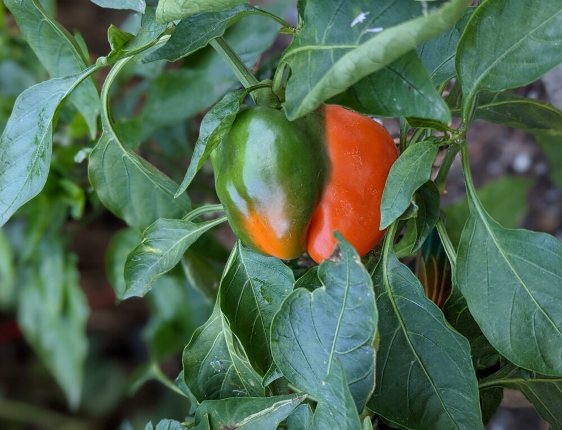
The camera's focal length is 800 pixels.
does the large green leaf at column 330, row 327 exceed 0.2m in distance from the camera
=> Yes.
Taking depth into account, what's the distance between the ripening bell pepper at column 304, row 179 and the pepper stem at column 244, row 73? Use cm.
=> Around 6.8cm.
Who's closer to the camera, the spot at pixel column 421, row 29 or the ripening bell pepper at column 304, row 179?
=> The spot at pixel column 421, row 29, it seems.
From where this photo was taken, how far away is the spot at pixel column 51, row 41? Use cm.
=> I'd say 41.2cm.
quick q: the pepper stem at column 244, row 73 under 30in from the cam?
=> Yes.
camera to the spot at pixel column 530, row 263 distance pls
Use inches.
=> Close to 12.7in.
